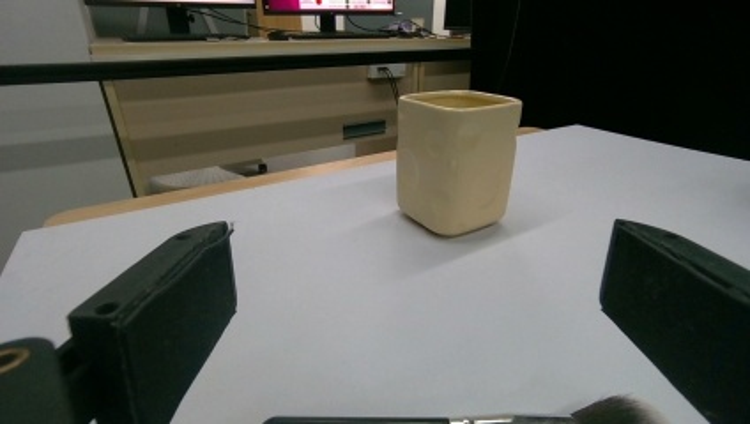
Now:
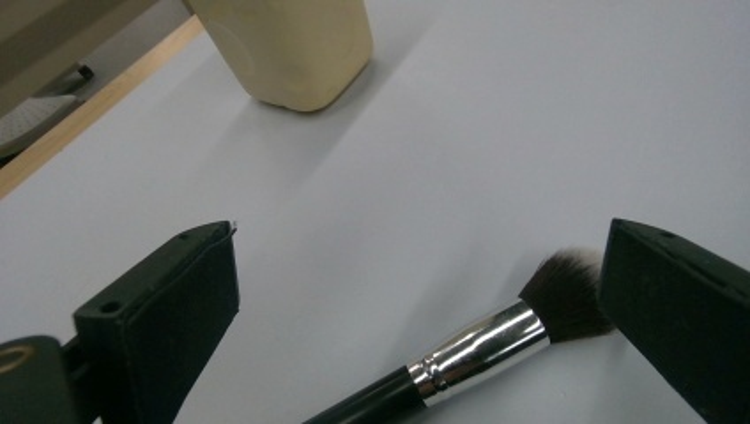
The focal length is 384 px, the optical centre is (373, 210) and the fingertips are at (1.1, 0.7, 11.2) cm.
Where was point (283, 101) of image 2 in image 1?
[422, 218]
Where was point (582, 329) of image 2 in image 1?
out of view
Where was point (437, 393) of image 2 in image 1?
out of view
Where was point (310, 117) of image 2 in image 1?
[436, 238]
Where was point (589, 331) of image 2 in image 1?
out of view
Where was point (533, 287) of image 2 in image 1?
[586, 412]
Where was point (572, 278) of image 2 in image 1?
[622, 412]
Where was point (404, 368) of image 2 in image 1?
[445, 419]
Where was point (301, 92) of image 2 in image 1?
[439, 216]
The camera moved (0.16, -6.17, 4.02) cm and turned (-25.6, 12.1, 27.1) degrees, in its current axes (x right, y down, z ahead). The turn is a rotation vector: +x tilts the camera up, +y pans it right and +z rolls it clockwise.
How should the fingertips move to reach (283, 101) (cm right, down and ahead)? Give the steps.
Same point in image 1: (422, 218)
Lens distortion: small
Without the rotation = (422, 218) rotated by (25.6, -12.1, -27.1) degrees = (298, 36)
Shift in y = 36 − 101 = -65 px
Pixels from centre = 36 − 210 = -174 px
Depth = (focal length × move down − pixels from centre × move ahead) / shift = (384 × (-6.17) − (-174) × 4.02) / (-65) = (-2369.28 − (-699.48)) / (-65) = -1669.8 / (-65) = 25.7 cm
Right of the camera = (x − centre x) × depth / focal length = (283 − 373) × 25.7 / 384 = -6.0 cm
Down from the camera = (y − centre y) × depth / focal length = (101 − 210) × 25.7 / 384 = -7.3 cm
Offset = (right, down, depth) − fingertips = (-6.0, -7.3, 25.7) − (1.1, 0.7, 11.2) = (-7.1, -8.0, 14.5) cm
Would closing now pinch that exact spot? no
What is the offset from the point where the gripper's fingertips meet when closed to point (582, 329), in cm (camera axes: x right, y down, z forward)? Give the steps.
Same point in image 1: out of view, so can't triangulate
Depth by eye ≈ 13.3 cm
Right of the camera = (x − centre x) × depth / focal length = (582 − 373) × 13.3 / 384 = 7.2 cm
Down from the camera = (y − centre y) × depth / focal length = (329 − 210) × 13.3 / 384 = 4.1 cm
Offset = (right, down, depth) − fingertips = (7.2, 4.1, 13.3) − (1.1, 0.7, 11.2) = (6.1, 3.4, 2.1) cm
Would closing now pinch that exact spot? no
